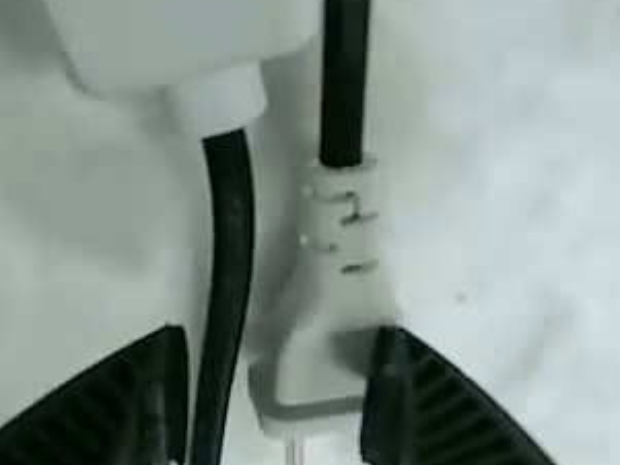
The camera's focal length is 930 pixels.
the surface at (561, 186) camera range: 0.126 m
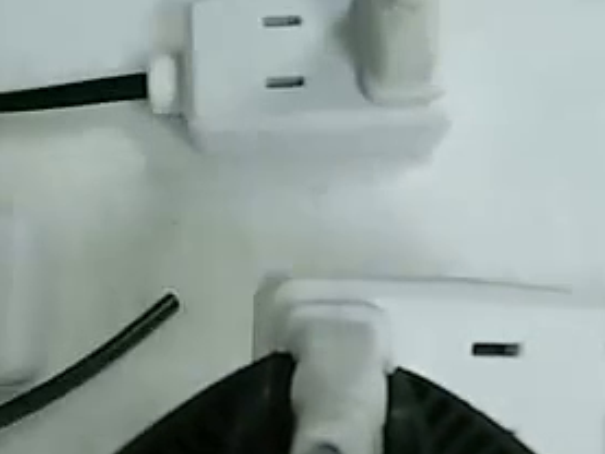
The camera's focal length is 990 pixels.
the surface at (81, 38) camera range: 0.201 m
